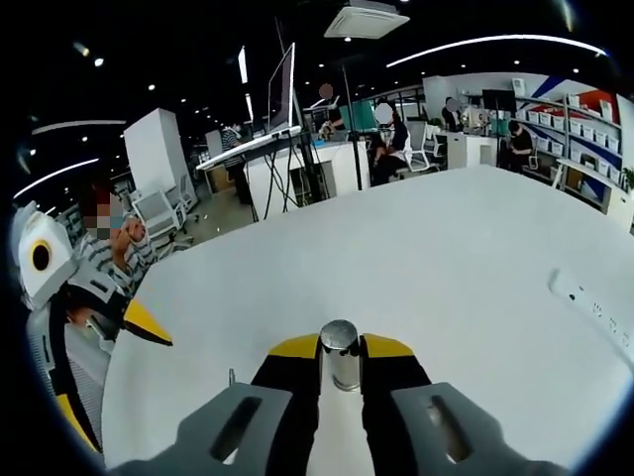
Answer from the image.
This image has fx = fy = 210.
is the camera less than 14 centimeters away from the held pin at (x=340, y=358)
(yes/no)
yes
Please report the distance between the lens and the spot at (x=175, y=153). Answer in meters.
3.057
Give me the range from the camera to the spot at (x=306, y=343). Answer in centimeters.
9.7
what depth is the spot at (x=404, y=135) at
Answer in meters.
1.856
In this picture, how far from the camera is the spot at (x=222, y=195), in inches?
169.7
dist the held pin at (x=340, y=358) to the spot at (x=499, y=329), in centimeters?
15.0
